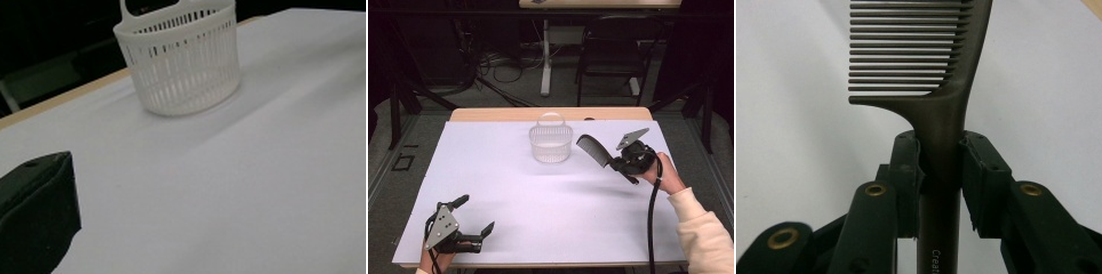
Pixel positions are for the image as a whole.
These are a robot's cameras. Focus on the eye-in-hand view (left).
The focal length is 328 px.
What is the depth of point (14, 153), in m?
0.350
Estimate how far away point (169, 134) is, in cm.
33.5
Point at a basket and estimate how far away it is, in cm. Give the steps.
Position in the image: (183, 53)
Edge pixels: (122, 51), (235, 44)
Span in the image = √((235 - 122)² + (51 - 44)²) = 113 px
True span ≈ 11.9 cm
Distance from the camera = focal length × true span / span in the image = 328 × 11.9 / 113 = 34.5 cm
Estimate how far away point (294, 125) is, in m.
0.316
